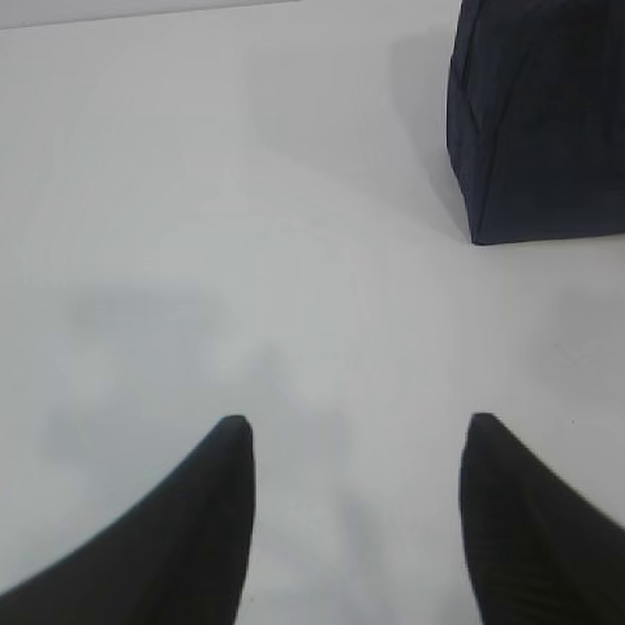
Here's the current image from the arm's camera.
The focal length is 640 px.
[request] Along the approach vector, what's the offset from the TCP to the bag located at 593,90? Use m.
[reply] That'd be 0.197 m.
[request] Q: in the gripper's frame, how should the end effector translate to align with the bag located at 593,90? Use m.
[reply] Move the gripper 0.105 m right and 0.057 m up.
